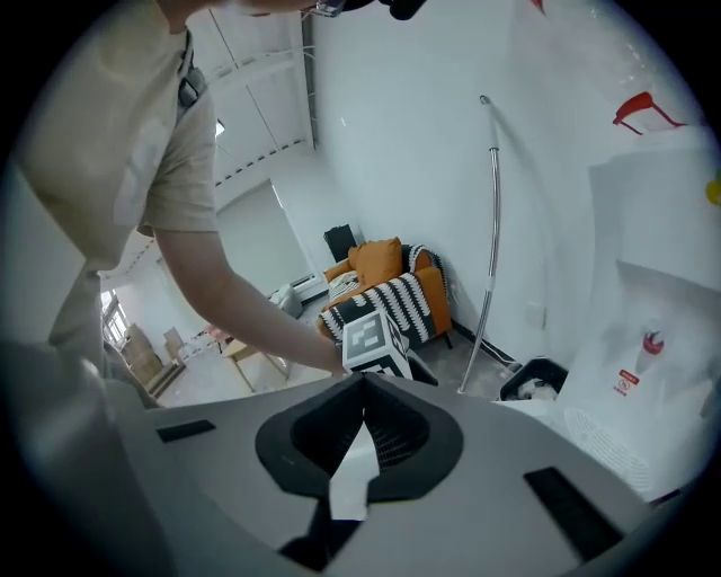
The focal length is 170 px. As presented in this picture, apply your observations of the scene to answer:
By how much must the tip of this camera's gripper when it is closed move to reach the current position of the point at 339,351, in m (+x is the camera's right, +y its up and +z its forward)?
(-0.030, -0.042, 0.152)

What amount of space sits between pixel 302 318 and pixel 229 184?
299.5cm

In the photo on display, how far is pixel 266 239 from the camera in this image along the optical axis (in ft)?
10.020

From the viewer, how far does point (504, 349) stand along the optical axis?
66.7cm

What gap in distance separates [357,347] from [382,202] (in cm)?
138.3

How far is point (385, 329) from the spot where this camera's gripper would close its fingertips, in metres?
0.093

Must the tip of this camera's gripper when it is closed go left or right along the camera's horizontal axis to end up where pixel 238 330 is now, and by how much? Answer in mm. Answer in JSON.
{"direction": "left", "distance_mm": 177}

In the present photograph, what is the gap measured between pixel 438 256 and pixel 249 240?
139.31 inches

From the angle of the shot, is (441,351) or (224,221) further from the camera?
(224,221)

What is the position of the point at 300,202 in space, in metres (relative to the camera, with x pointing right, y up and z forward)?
(-1.158, 1.620, 2.820)

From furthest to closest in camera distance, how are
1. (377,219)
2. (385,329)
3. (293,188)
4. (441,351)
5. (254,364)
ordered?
1. (293,188)
2. (254,364)
3. (377,219)
4. (441,351)
5. (385,329)

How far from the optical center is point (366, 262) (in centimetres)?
128.9

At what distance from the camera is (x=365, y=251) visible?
1.322 metres

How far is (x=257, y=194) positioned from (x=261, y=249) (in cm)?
112.2

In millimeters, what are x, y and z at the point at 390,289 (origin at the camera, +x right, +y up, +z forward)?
(130, 7, 811)

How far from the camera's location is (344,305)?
0.810 metres

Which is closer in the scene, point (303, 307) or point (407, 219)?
point (407, 219)

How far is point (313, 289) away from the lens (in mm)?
3317

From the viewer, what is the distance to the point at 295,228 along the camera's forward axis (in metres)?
2.931

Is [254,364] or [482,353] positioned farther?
[254,364]

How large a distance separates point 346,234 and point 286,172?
1778 millimetres

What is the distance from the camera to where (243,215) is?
286.1 cm

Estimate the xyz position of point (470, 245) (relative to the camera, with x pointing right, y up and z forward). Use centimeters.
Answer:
(45.9, 19.5, 65.1)

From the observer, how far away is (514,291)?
512 millimetres

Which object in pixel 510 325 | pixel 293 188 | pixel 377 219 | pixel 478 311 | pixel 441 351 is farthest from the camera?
pixel 293 188

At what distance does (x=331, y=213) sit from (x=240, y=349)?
2573mm

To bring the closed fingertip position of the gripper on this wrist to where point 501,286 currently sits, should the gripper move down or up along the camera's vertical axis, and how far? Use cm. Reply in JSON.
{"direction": "up", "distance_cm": 6.8}
